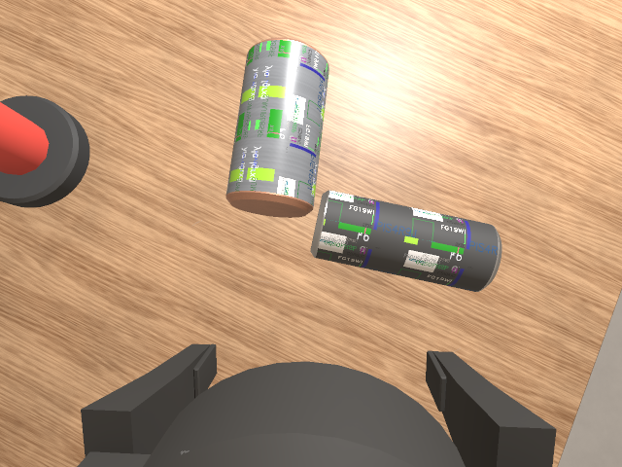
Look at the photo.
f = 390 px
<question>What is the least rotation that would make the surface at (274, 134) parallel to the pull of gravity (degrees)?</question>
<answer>90</answer>
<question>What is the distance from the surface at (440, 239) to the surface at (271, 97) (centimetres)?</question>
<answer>15.5</answer>
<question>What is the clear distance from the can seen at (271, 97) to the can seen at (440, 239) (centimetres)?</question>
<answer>0.4</answer>
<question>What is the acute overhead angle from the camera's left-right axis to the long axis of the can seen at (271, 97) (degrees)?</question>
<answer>84</answer>
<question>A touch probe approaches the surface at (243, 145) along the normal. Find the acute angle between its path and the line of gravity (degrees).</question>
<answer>41</answer>
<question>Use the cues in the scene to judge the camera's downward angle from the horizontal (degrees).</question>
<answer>81</answer>
